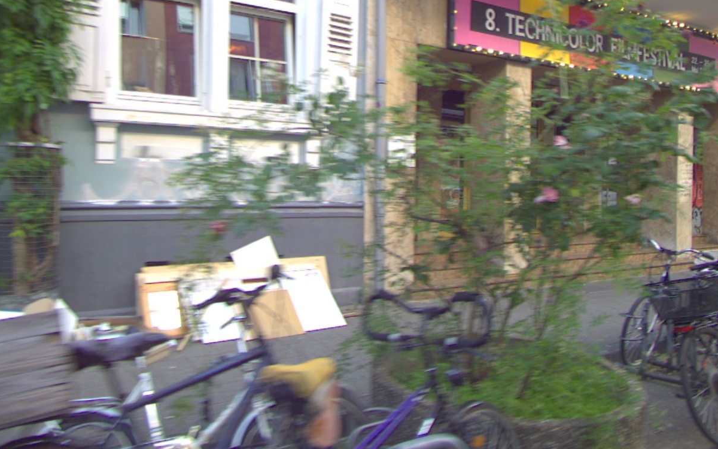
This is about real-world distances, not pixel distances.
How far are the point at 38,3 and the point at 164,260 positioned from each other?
7.83 feet

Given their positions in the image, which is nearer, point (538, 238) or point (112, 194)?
point (538, 238)

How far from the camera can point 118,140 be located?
5141 mm

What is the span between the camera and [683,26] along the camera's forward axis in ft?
10.9

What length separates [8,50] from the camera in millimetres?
4296

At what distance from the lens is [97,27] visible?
4836mm

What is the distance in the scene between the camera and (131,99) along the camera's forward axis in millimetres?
5340

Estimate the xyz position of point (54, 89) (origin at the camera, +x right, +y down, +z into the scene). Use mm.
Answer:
(-2418, -1025, 4454)

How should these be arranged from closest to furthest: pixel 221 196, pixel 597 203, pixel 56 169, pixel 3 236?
pixel 221 196
pixel 597 203
pixel 3 236
pixel 56 169

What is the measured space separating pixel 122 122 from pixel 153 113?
0.28 metres

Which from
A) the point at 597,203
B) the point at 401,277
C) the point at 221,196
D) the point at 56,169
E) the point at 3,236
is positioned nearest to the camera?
the point at 221,196

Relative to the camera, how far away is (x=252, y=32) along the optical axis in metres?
6.19

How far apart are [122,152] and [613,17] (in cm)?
406

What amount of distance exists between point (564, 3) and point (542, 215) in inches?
36.3

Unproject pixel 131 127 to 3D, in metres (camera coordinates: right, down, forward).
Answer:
(-2.08, -0.85, 5.23)

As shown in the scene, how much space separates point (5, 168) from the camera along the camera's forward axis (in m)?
4.38

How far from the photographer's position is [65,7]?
4573 mm

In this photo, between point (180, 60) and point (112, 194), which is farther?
point (180, 60)

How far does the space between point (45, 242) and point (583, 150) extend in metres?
4.10

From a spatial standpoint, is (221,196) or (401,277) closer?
(221,196)

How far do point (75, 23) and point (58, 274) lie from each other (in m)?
2.02

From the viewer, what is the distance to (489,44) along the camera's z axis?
7.66 metres

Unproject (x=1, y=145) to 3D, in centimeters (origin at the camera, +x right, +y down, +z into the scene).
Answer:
(-291, -61, 458)
